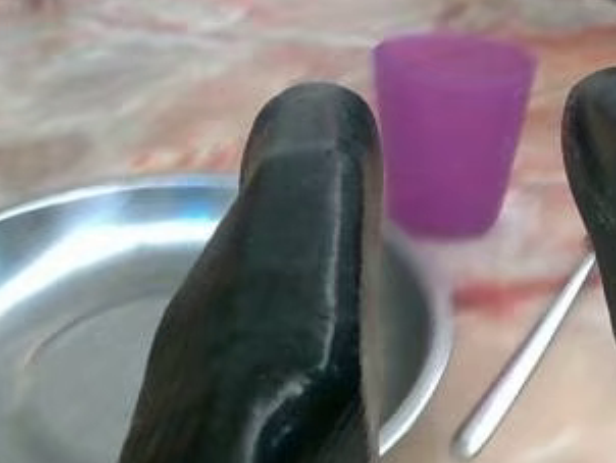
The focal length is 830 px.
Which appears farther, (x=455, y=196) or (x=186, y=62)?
(x=186, y=62)

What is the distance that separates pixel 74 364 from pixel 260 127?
0.22 m

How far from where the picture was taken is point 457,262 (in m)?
0.36

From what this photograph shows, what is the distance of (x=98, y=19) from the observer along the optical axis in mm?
727

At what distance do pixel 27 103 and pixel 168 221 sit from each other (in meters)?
0.24

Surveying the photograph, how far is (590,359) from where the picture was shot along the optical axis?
30.4 cm

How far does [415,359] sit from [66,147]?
274 mm

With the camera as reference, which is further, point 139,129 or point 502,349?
point 139,129

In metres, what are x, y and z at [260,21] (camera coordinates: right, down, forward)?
(-0.044, -0.193, 0.747)

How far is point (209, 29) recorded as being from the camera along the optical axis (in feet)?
2.32

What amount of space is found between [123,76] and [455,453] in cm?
40.9

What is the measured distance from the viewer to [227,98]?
548 millimetres

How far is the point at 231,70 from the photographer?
0.61 meters

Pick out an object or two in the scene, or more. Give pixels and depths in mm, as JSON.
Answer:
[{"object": "cup", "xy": [453, 129], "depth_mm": 329}, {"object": "plate", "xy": [35, 345], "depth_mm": 299}]

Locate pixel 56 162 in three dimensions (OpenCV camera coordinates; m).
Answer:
(-0.134, -0.038, 0.450)

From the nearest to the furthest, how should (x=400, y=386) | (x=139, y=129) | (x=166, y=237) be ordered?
(x=400, y=386) < (x=166, y=237) < (x=139, y=129)

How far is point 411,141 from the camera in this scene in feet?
1.12

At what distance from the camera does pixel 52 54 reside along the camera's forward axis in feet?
2.06
